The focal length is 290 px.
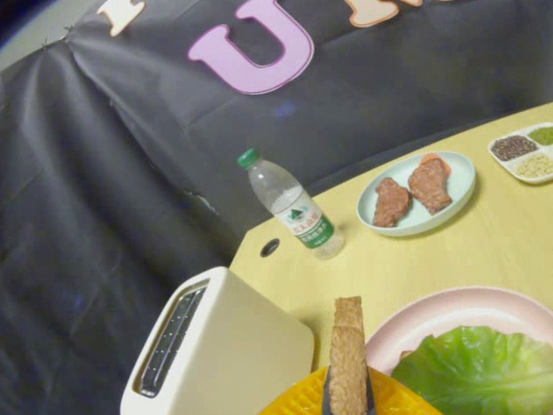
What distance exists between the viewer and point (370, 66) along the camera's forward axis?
2.047 feet

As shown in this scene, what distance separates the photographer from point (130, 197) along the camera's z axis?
0.85 meters

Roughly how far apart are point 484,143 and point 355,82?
362mm

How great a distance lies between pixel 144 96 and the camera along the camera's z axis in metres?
0.82

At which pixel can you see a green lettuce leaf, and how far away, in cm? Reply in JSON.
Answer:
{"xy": [492, 379], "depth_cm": 13.8}

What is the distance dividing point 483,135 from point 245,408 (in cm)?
66.3

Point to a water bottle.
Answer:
(292, 207)

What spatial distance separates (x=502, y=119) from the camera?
0.48 meters

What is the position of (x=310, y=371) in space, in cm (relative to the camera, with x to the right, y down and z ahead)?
(3.1, 22.9, 30.2)

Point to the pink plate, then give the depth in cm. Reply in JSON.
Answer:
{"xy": [465, 310], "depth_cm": 21.6}

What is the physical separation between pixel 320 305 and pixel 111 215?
2.433 feet

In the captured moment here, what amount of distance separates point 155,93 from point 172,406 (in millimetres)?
927

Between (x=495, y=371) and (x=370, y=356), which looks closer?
(x=495, y=371)

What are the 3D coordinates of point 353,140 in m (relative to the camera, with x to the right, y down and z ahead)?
(0.194, -0.211, 0.747)

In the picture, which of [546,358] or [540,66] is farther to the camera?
[540,66]

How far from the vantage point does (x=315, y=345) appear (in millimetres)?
337

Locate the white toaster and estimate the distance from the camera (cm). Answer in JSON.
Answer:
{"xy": [222, 360], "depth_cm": 22.7}

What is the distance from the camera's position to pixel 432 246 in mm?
339

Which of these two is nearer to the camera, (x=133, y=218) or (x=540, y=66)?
(x=540, y=66)

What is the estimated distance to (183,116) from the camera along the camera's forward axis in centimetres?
83.1

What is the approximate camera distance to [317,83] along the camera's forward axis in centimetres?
69.3
